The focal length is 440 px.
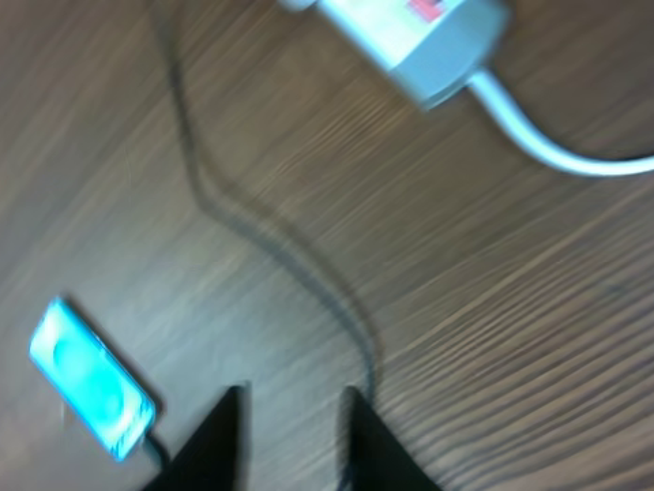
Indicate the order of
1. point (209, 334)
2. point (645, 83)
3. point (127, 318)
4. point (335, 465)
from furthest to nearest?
1. point (127, 318)
2. point (209, 334)
3. point (335, 465)
4. point (645, 83)

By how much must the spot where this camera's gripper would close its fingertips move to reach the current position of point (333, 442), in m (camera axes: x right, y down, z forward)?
(0.011, 0.107, 0.224)

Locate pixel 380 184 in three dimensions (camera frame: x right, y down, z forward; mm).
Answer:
(36, -41, 303)

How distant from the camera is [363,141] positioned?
30.5 cm

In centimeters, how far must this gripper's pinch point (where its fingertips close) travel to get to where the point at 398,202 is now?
22.1

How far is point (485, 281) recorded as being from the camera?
285 mm

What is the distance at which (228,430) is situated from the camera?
72 millimetres

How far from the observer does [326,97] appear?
1.023 ft

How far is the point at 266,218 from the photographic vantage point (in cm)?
32.8

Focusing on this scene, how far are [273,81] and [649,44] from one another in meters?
0.23

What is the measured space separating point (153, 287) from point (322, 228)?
0.16 metres

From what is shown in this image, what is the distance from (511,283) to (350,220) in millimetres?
109

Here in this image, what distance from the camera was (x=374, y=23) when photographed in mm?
277

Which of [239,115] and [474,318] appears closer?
[474,318]

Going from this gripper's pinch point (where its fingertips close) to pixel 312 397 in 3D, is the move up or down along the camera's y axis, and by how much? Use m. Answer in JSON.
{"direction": "down", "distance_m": 0.076}

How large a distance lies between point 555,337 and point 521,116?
13.4cm

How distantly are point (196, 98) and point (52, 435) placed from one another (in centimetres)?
34.3

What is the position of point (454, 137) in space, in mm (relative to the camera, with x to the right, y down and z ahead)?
(81, -69, 288)

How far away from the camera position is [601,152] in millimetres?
264

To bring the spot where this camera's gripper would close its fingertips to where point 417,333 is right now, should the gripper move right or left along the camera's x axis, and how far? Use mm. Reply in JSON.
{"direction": "right", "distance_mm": 67}

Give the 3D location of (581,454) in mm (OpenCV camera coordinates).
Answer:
(151, 125, 273)

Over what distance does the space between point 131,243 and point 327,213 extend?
0.18m

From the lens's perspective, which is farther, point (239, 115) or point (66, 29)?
point (66, 29)

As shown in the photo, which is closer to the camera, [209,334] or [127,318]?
[209,334]

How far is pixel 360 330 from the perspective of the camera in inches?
12.21

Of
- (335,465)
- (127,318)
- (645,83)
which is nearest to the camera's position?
(645,83)

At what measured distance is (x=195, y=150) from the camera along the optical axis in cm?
34.5
